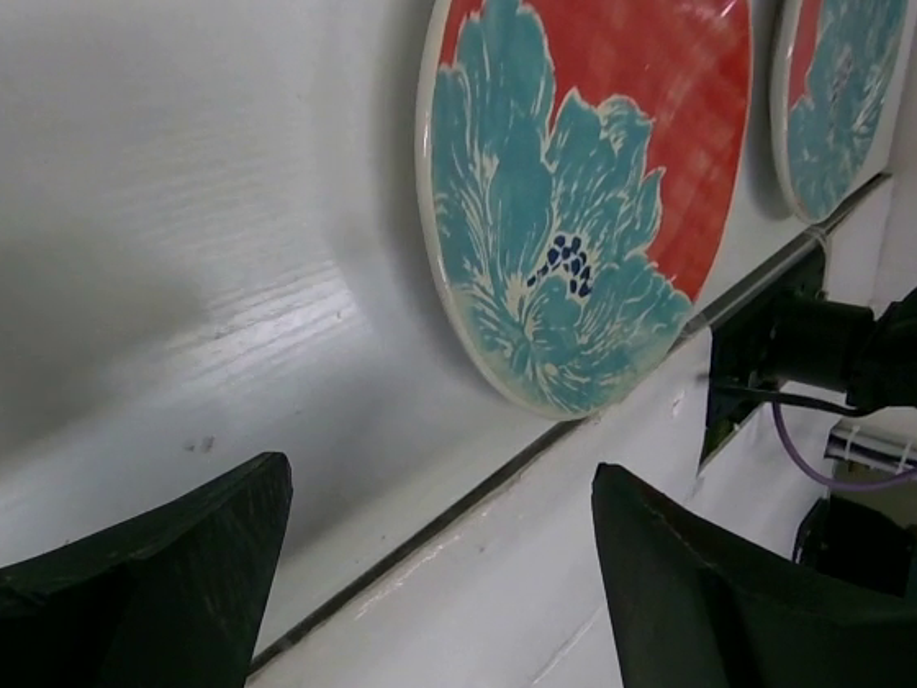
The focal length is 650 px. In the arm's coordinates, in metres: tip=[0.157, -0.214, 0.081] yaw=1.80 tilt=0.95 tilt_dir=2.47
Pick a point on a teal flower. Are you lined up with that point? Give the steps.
Teal flower: pixel (546, 200)
Spot straight below the gripper: (272, 398)
Error right in the picture: about 0.115 m
Error up in the picture: about 0.054 m
Picture right, in the arm's axes = (cos(yaw), sin(yaw)) = (cos(1.80), sin(1.80)) = (-0.227, 0.974)
Picture up, in the arm's axes = (-sin(yaw), cos(yaw)) = (-0.974, -0.227)
Move = error right * picture right + error up * picture up = 0.115 * (-0.227, 0.974) + 0.054 * (-0.974, -0.227) = (-0.079, 0.100) m
Goal = tip + move = (0.157, -0.214) + (-0.079, 0.100) = (0.078, -0.114) m
Distance to move = sqrt((-0.079)^2 + 0.100^2) = 0.127 m
Lined up (within 0.02 m)? 0.127 >= 0.02, so no
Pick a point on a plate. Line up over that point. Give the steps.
Plate: pixel (582, 126)
Spot straight below the gripper: (272, 398)
Error right in the picture: about 0.135 m
Error up in the picture: about 0.081 m
Picture right, in the arm's axes = (cos(yaw), sin(yaw)) = (cos(1.80), sin(1.80)) = (-0.227, 0.974)
Picture up, in the arm's axes = (-sin(yaw), cos(yaw)) = (-0.974, -0.227)
Move = error right * picture right + error up * picture up = 0.135 * (-0.227, 0.974) + 0.081 * (-0.974, -0.227) = (-0.110, 0.113) m
Goal = tip + move = (0.157, -0.214) + (-0.110, 0.113) = (0.047, -0.101) m
Distance to move = sqrt((-0.110)^2 + 0.113^2) = 0.158 m
Lined up already (within 0.02 m)? 0.158 >= 0.02, so no
